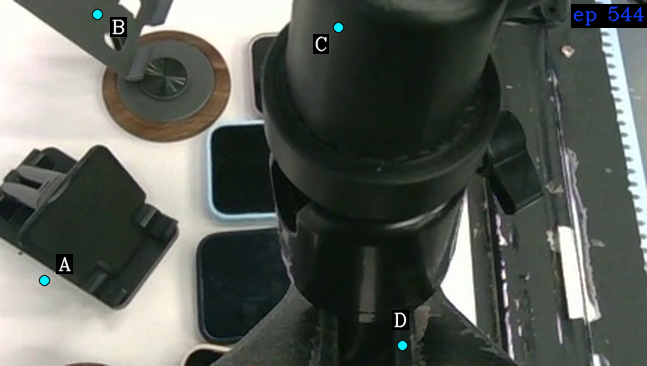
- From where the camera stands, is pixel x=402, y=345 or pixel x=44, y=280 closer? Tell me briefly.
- Of pixel x=402, y=345 and pixel x=44, y=280, the one in front from the camera's view is pixel x=402, y=345.
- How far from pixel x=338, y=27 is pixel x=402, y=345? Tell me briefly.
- The distance from pixel x=402, y=345 to pixel x=338, y=27 is 0.045 m.
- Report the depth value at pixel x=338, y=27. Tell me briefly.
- Pixel x=338, y=27 lies at roughly 0.065 m from the camera.
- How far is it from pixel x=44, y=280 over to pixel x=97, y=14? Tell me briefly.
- Taking depth into account, pixel x=44, y=280 and pixel x=97, y=14 are 0.178 m apart.
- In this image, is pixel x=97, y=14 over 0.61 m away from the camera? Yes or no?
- no
